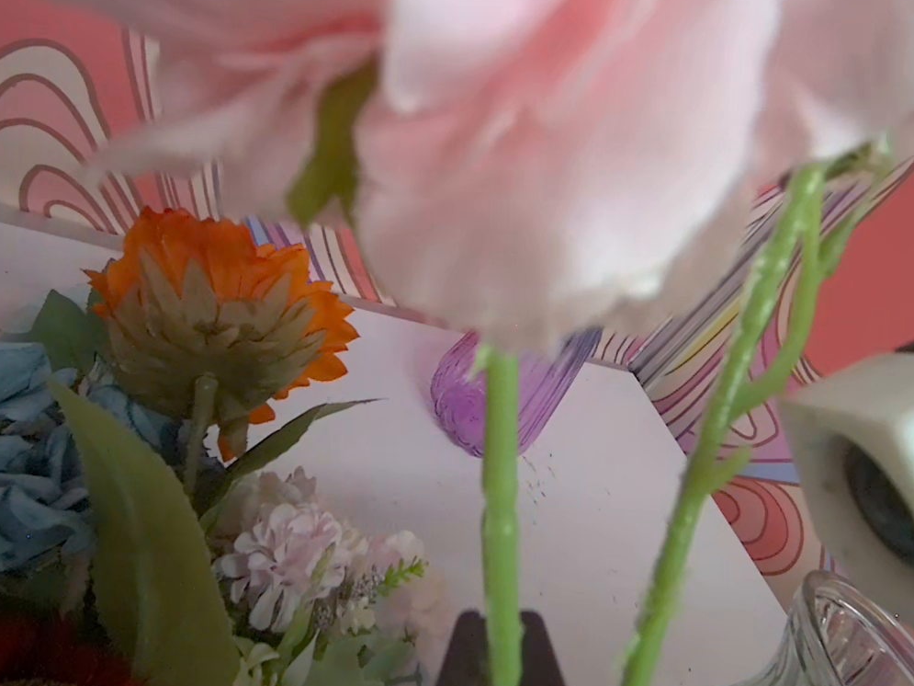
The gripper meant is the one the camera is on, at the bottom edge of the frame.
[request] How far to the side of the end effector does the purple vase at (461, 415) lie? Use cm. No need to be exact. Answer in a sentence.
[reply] The left/right displacement of the purple vase at (461, 415) relative to the tool tip is 2 centimeters to the left.
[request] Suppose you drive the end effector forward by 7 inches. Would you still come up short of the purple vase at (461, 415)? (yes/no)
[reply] yes
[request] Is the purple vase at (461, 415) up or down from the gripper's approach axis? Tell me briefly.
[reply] Shift down.
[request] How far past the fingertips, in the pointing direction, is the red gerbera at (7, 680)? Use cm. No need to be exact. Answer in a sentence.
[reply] Along where the gripper points, the separation between its tips and the red gerbera at (7, 680) is 5 centimeters.
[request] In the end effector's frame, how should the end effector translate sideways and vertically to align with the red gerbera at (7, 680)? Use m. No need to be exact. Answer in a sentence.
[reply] It's 0.14 meters to the left and 0.08 meters down in the gripper's frame.
